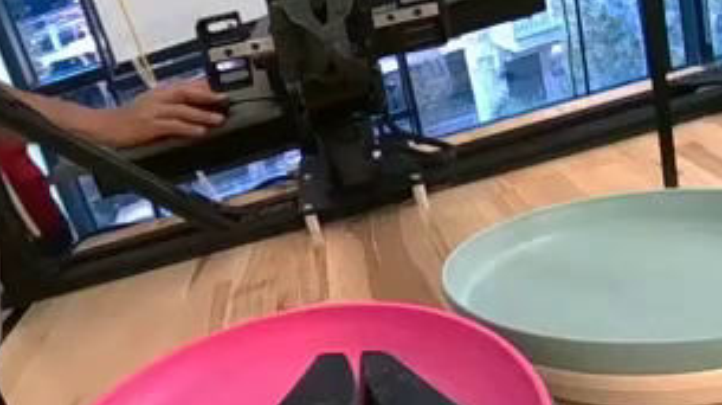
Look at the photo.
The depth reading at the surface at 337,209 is 75.2 cm.
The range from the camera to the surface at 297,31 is 56.0 cm.
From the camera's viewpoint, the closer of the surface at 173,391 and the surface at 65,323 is the surface at 173,391.
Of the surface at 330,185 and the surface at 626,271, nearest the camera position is the surface at 626,271.
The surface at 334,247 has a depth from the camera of 69.8 cm.
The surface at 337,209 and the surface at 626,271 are 38.4 cm apart.
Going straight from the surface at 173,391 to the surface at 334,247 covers 36.6 cm.
